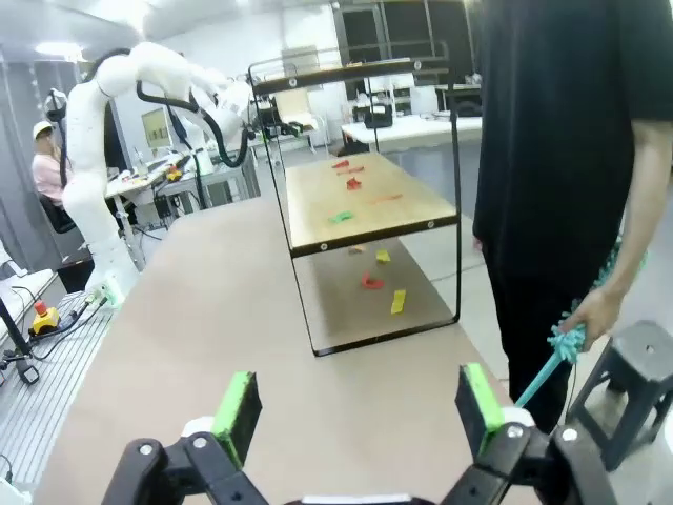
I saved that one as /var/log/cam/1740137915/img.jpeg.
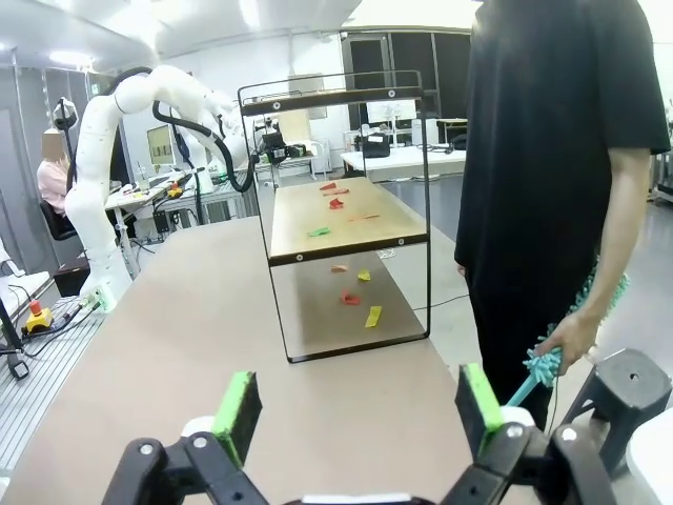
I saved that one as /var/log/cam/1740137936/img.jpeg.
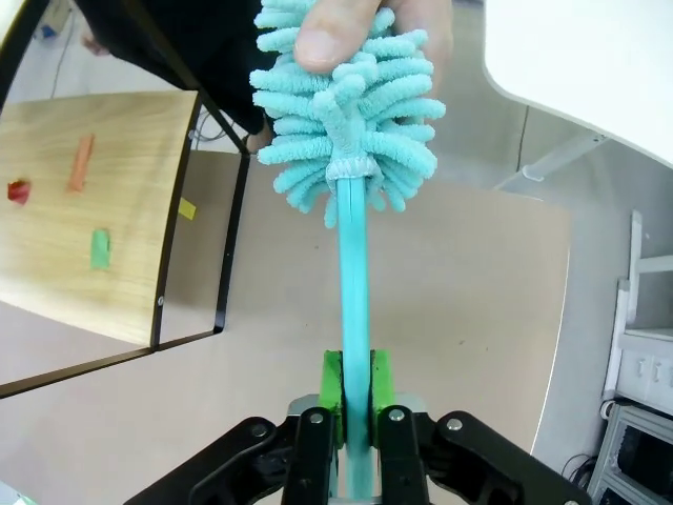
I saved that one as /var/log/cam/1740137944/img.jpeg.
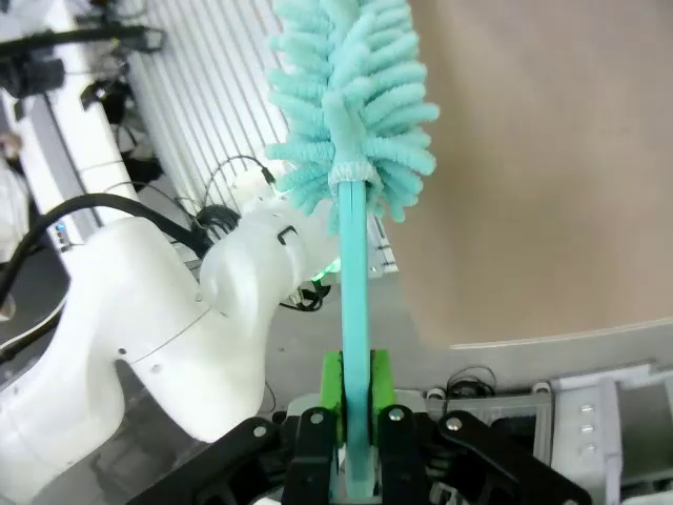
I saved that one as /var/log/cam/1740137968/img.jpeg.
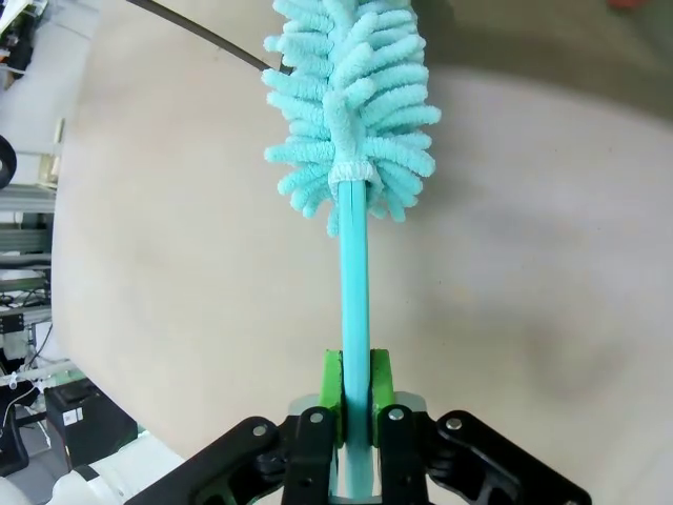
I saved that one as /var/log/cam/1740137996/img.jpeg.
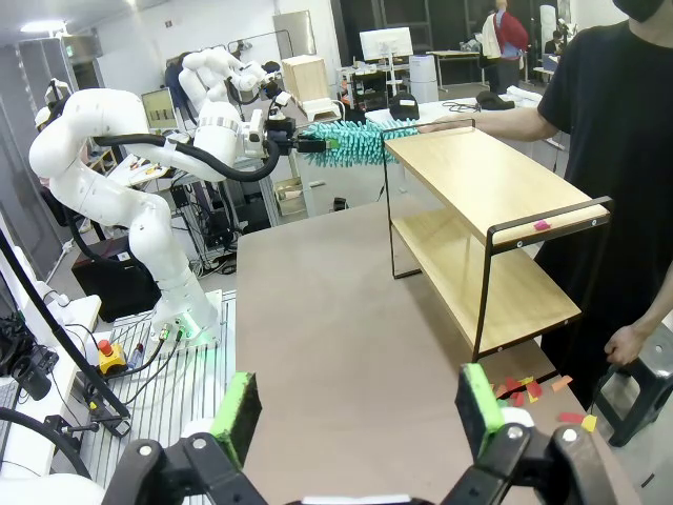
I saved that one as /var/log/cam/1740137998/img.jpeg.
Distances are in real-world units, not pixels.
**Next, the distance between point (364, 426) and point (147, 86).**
About 5154 mm

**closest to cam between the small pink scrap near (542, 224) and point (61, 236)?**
The small pink scrap near (542, 224)

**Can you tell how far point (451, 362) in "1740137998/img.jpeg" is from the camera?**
About 662 mm

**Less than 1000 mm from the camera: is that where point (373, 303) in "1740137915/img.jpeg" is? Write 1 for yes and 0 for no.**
1

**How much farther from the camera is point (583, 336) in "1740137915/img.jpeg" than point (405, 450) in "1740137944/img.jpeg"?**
444 mm

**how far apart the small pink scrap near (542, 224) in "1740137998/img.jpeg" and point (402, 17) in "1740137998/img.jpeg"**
About 5565 mm

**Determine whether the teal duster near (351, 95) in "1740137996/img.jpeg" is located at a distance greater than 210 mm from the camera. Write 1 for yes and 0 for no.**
0

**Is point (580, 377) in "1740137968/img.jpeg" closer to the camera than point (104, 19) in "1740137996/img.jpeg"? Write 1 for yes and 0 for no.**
0

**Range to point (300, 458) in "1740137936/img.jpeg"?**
About 375 mm

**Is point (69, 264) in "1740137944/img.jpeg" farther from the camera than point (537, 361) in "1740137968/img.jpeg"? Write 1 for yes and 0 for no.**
0

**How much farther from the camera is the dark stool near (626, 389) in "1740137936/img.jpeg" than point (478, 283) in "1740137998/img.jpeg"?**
265 mm

